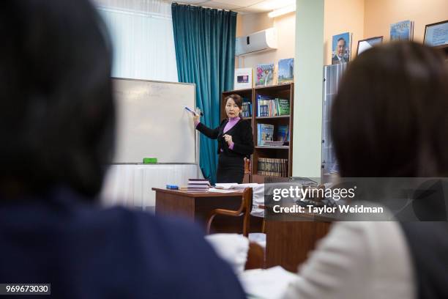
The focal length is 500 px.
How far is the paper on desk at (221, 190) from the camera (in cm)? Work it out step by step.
Edge pixels: (208, 188), (237, 191)
Real span ≈ 26.8 cm
Apparent span = √((237 - 208)² + (191 - 188)²) = 29 px
Distance = focal length × real span / apparent span = 500 × 26.8 / 29 = 462.1 cm
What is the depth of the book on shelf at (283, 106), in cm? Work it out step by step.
Edge pixels: (284, 99), (284, 115)
Real span ≈ 22.2 cm
Apparent span = 115 - 99 = 16 px
Distance = focal length × real span / apparent span = 500 × 22.2 / 16 = 693.8 cm
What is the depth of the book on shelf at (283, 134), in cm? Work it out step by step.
Edge pixels: (283, 125), (283, 141)
Real span ≈ 22.7 cm
Apparent span = 141 - 125 = 16 px
Distance = focal length × real span / apparent span = 500 × 22.7 / 16 = 709.4 cm
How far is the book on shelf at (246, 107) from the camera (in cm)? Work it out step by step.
Edge pixels: (247, 98), (246, 117)
Real span ≈ 27.9 cm
Apparent span = √((247 - 246)² + (117 - 98)²) = 19 px
Distance = focal length × real span / apparent span = 500 × 27.9 / 19 = 734.2 cm
